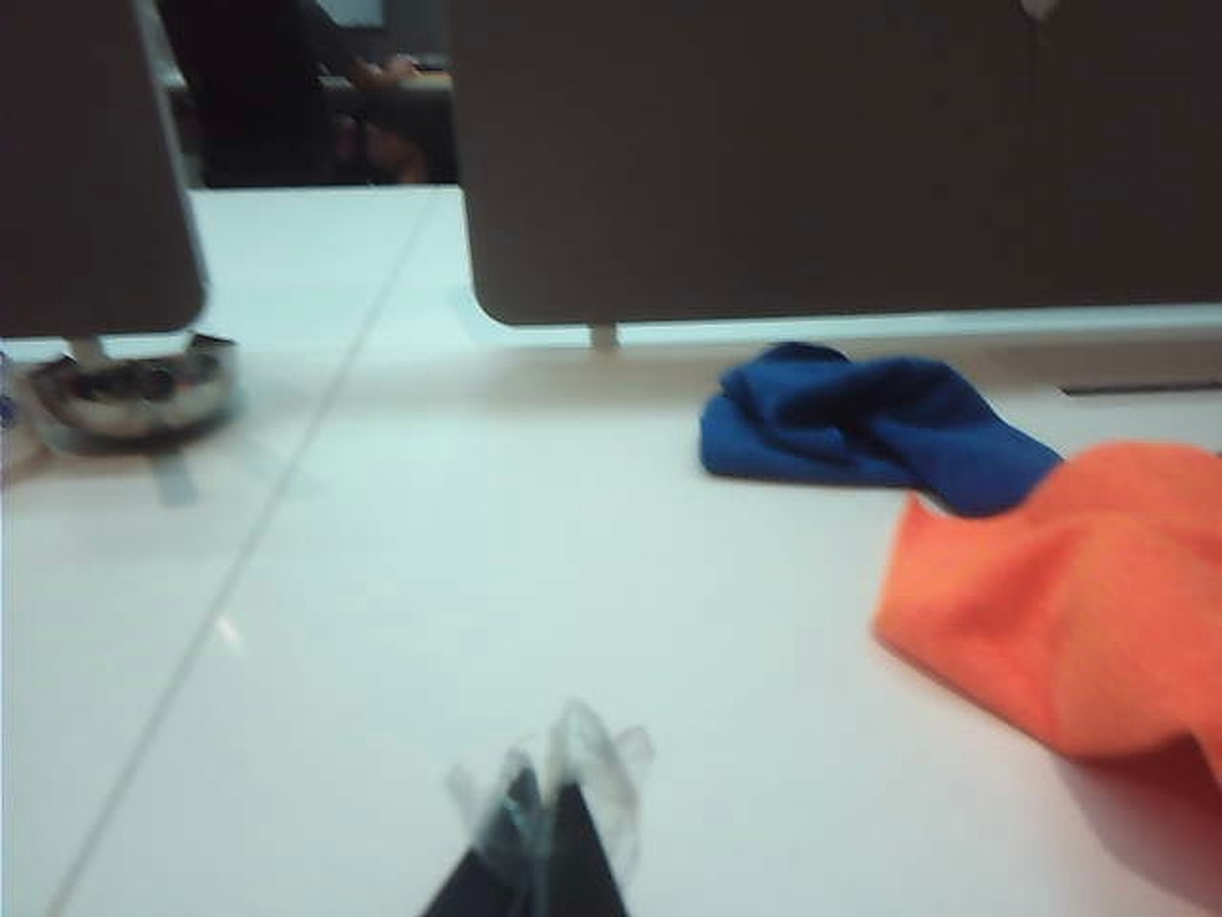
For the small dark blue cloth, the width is 0.08 metres.
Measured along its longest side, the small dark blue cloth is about 0.20 metres.
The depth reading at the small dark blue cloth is 0.51 metres.
